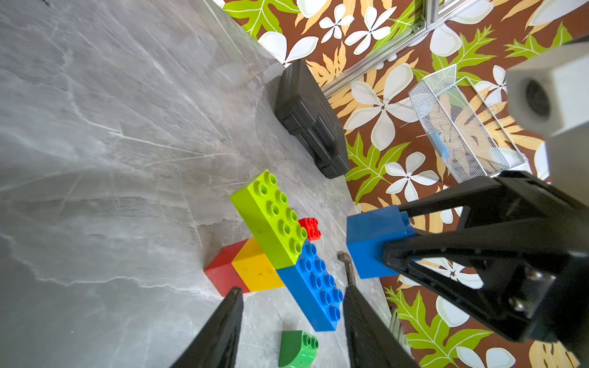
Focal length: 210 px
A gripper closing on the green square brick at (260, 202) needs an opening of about 3.4 centimetres.
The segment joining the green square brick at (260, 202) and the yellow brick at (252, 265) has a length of 5.5 centimetres.
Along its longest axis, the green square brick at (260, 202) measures 6.4 centimetres.
